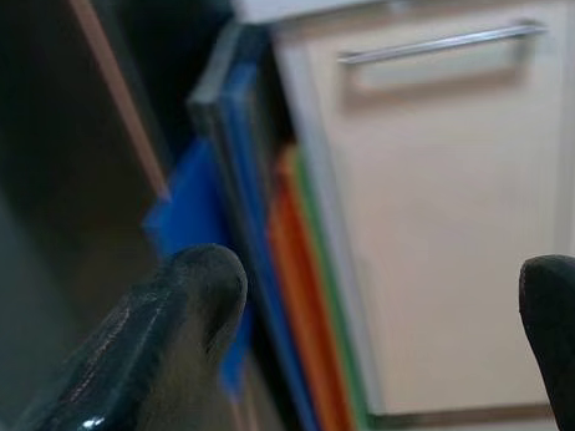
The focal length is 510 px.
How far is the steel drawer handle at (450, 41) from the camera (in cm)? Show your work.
Physical size ≈ 21.7 cm
Opposite edges: (337, 59), (545, 26)
Apparent size = √((545 - 337)² + (59 - 26)²) = 211 px
Depth = focal length × physical size / apparent size = 510 × 21.7 / 211 = 52.5 cm
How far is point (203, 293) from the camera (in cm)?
8.1
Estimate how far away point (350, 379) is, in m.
0.82
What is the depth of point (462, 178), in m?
0.62
